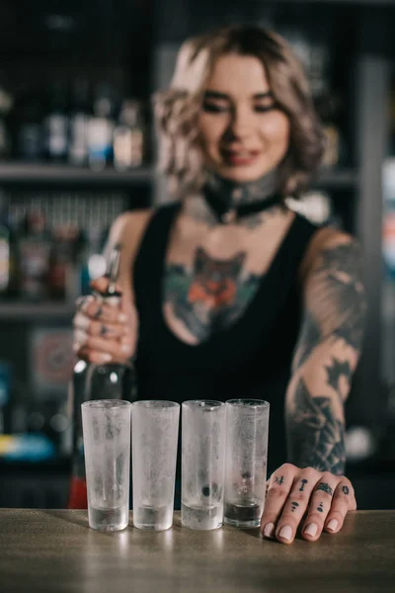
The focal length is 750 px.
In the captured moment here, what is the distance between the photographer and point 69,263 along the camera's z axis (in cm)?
286

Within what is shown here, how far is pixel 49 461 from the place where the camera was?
8.40 feet

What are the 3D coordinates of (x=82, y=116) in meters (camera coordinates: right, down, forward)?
(-0.44, -0.69, 2.86)

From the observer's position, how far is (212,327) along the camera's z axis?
4.98ft

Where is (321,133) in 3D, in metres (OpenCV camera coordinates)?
(0.27, -0.35, 1.61)

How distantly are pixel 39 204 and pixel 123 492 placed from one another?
2.38m

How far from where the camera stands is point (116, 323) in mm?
1082

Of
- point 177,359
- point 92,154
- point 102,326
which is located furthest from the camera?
point 92,154

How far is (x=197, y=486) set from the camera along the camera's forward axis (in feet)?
2.57

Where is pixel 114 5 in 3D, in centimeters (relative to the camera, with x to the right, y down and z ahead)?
(-27, -94, 242)

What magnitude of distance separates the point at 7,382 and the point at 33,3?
1.41 m

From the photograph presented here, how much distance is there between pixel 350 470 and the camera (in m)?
2.53

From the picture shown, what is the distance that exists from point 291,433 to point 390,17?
179 centimetres

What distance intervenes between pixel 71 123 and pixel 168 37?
50 centimetres

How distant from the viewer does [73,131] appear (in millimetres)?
2811

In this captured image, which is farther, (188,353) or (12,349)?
(12,349)

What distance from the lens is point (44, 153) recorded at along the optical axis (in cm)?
281

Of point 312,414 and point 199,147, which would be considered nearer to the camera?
point 312,414

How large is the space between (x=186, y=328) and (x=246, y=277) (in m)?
0.17

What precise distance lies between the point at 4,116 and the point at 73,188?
14.9 inches

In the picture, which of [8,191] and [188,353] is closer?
[188,353]

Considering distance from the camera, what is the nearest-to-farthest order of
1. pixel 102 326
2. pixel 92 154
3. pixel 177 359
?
pixel 102 326, pixel 177 359, pixel 92 154

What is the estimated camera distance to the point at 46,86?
118 inches
